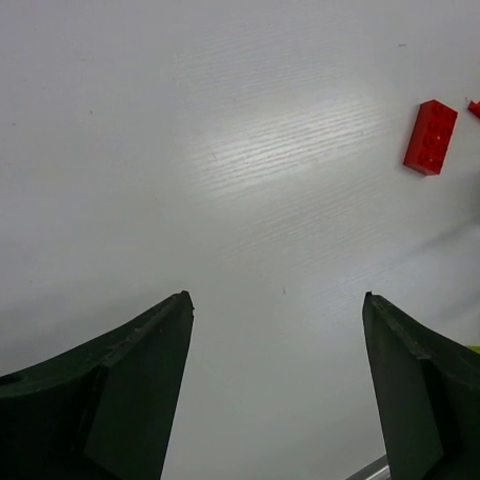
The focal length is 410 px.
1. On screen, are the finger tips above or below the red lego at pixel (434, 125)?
In the photo, the finger tips are below the red lego at pixel (434, 125).
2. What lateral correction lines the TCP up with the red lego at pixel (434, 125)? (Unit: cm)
14.0 centimeters to the right.
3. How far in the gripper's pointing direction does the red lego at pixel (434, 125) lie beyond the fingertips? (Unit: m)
Around 0.256 meters to go.
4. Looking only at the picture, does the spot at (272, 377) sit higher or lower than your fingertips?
In the picture, the spot at (272, 377) appears lower than the fingertips.
